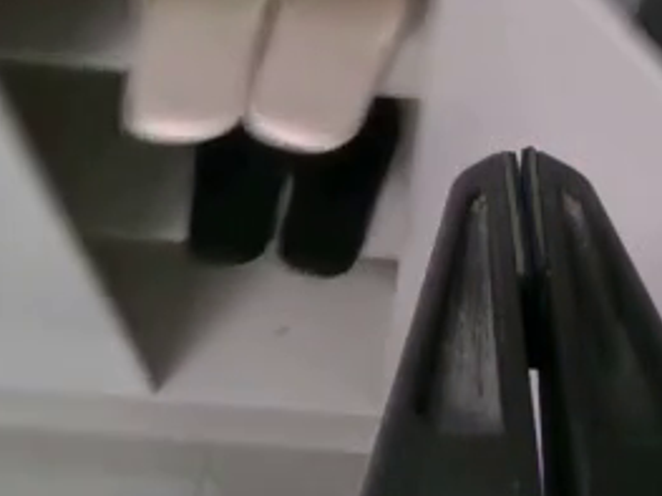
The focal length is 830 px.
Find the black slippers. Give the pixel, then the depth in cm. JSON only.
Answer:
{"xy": [300, 207], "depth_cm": 77.9}

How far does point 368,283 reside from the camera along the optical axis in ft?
3.384

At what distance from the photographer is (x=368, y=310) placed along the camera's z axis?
40.68 inches

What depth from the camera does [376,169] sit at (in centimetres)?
75.5

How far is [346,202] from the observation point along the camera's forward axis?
0.766 m

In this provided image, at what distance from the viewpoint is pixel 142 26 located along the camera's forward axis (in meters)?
0.594

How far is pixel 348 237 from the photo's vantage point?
0.783 m

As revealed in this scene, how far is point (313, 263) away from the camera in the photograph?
0.795 meters

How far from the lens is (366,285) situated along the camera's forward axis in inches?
40.55

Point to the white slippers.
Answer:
[265, 26]
